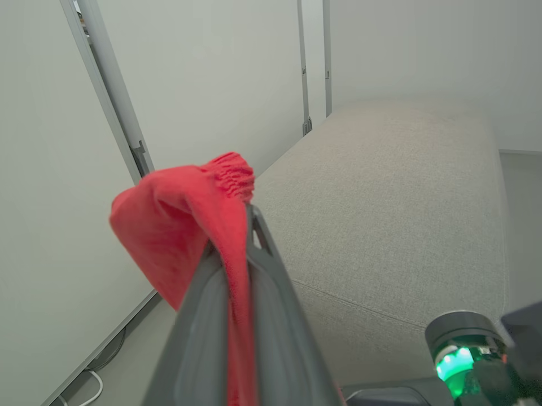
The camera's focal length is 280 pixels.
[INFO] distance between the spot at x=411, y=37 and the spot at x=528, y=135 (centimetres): 62.4
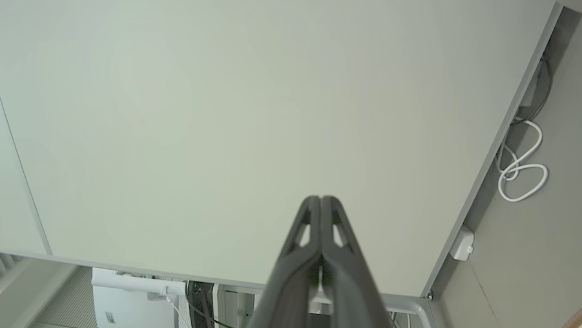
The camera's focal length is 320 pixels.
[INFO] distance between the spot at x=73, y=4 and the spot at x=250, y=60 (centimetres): 35.2
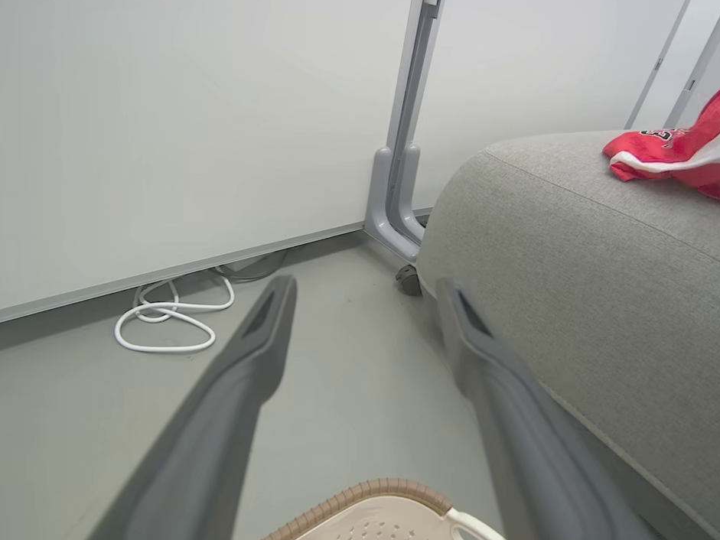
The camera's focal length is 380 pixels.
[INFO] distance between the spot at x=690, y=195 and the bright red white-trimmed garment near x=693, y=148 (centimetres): 4.6
